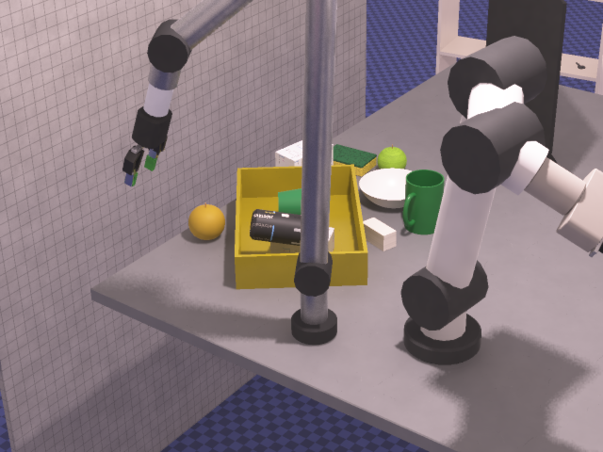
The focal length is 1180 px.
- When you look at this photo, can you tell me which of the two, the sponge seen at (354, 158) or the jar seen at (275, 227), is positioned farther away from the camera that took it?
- The sponge
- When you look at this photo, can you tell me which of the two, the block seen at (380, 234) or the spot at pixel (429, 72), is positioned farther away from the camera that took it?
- The spot at pixel (429, 72)
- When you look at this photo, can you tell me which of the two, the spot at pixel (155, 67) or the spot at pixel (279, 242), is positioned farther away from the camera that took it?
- The spot at pixel (279, 242)
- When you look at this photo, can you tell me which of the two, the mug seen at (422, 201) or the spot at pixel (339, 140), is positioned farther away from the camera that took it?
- The spot at pixel (339, 140)
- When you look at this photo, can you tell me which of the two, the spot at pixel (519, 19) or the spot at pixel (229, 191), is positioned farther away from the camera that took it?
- The spot at pixel (229, 191)
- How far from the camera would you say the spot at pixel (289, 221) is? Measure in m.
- 2.32 m
